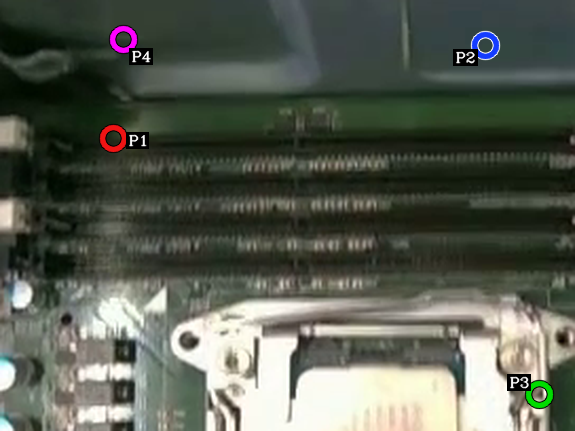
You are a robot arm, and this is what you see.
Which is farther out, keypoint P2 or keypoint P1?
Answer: Keypoint P1
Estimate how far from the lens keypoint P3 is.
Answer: About 19.3 cm
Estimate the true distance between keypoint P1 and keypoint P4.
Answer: About 3.2 cm
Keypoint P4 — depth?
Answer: About 20.3 cm
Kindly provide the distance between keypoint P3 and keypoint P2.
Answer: About 8.3 cm
